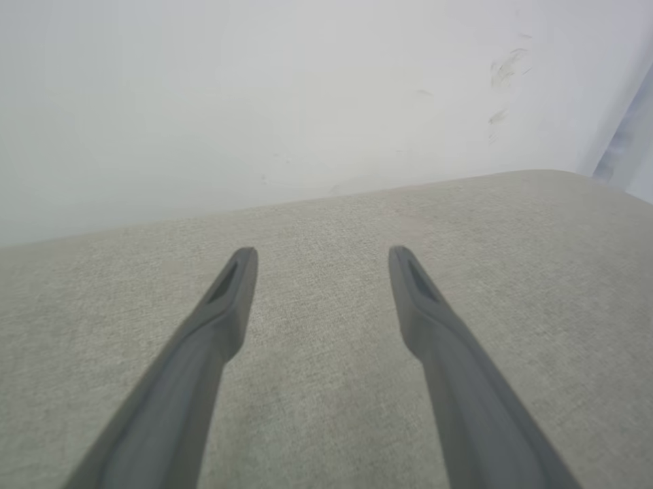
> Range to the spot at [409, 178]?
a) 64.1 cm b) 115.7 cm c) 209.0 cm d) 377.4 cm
a) 64.1 cm
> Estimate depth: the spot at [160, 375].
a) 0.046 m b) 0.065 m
b) 0.065 m
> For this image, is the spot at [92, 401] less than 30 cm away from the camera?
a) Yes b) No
a) Yes
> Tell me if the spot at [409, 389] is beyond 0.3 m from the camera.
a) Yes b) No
b) No
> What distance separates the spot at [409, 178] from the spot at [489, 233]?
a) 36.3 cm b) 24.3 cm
a) 36.3 cm
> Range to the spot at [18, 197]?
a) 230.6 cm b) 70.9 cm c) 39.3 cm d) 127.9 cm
c) 39.3 cm
